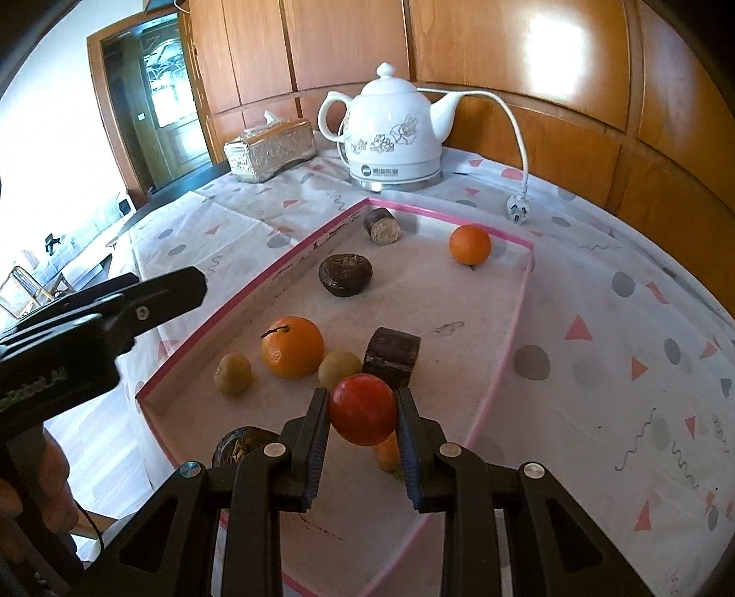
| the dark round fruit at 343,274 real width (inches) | 1.7 |
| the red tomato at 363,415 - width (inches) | 1.1 |
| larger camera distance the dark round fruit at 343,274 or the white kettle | white kettle |
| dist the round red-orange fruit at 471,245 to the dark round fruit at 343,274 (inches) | 4.4 |
